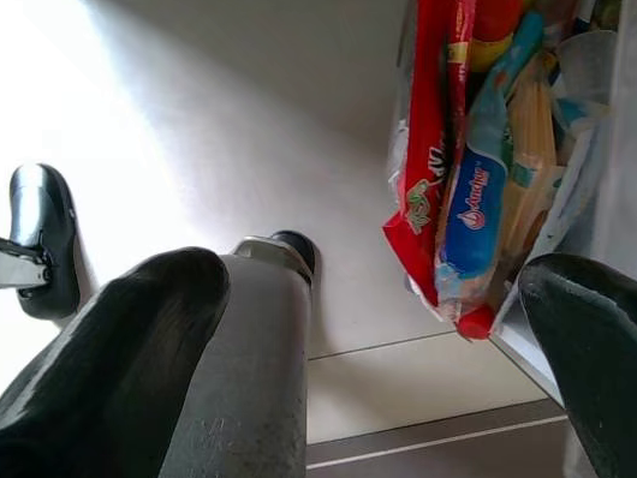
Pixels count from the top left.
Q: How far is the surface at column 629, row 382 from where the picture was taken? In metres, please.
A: 0.070
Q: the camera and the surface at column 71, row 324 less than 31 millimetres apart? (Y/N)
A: N
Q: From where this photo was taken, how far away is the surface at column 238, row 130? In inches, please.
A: 22.9
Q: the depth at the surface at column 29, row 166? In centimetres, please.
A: 59.4
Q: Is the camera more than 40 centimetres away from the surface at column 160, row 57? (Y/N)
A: Y
